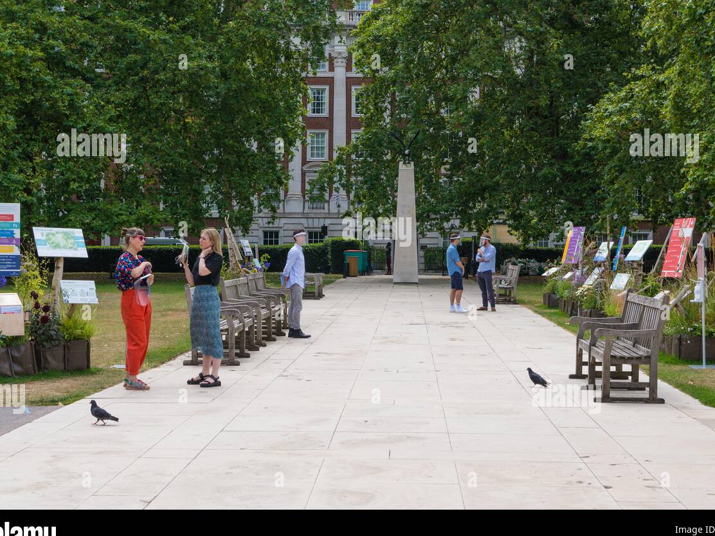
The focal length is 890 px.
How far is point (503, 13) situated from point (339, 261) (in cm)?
1596

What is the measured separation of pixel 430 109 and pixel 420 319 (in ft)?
63.9

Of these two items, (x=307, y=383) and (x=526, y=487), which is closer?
(x=526, y=487)

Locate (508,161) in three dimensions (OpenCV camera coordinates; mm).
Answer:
(6151, -4323, 35802)

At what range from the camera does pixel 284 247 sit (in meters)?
49.9

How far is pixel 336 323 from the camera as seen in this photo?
60.2 ft

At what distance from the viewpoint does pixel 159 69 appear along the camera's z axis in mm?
31906

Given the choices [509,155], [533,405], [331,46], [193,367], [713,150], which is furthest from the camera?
[331,46]

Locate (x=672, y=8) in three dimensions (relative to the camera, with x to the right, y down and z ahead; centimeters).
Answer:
(931, -766, 2587)

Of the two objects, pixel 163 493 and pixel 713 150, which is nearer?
pixel 163 493

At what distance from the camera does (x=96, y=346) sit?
1434 centimetres

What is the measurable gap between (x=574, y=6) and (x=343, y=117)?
28.8m

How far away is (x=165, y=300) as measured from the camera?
2589 cm

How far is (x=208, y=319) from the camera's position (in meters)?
10.4

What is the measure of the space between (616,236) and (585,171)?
5.00m

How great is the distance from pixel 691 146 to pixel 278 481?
24567 mm

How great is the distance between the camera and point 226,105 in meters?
35.2

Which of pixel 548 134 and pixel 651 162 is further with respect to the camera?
pixel 548 134

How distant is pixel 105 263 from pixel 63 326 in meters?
36.8

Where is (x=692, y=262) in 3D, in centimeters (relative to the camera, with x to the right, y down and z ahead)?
(551, -9, 1444)

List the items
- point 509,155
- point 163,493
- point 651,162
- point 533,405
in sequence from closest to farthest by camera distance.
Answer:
point 163,493 < point 533,405 < point 651,162 < point 509,155

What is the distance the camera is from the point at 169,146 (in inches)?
1290
